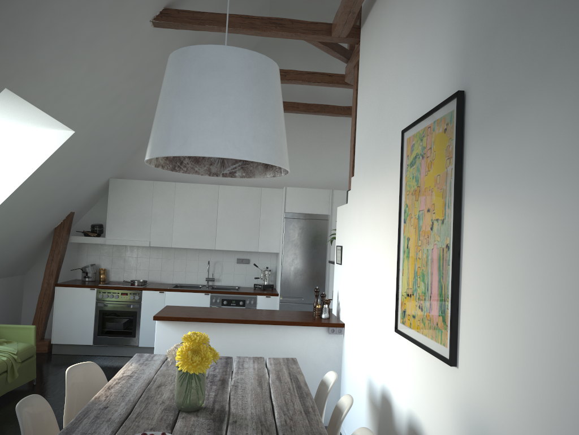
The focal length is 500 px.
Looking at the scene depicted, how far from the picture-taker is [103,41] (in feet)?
13.4

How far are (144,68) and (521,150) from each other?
428cm

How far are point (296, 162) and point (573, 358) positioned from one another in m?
6.39

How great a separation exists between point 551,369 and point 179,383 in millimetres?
1608

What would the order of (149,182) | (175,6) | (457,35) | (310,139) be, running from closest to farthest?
1. (457,35)
2. (175,6)
3. (149,182)
4. (310,139)

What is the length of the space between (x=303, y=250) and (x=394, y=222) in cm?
371

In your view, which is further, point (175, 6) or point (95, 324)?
point (95, 324)

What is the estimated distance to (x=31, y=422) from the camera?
7.79ft

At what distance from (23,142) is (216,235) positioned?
2809mm

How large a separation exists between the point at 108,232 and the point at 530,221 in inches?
243

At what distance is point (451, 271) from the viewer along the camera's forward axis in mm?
2161

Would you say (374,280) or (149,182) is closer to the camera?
(374,280)

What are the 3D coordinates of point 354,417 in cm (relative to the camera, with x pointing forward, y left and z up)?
(390, -51, -155)

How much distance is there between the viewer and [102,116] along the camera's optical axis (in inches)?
204

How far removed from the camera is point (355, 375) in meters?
3.96

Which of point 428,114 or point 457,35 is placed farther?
point 428,114

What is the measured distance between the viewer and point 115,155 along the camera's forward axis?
6384mm

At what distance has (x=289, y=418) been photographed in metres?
2.37

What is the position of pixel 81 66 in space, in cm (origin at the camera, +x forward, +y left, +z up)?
(410, 170, 123)

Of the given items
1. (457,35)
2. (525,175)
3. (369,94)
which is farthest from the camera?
(369,94)

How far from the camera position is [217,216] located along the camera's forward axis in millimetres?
7014

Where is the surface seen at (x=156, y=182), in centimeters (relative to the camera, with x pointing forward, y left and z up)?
(696, 184, 49)

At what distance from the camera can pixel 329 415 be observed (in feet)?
14.7
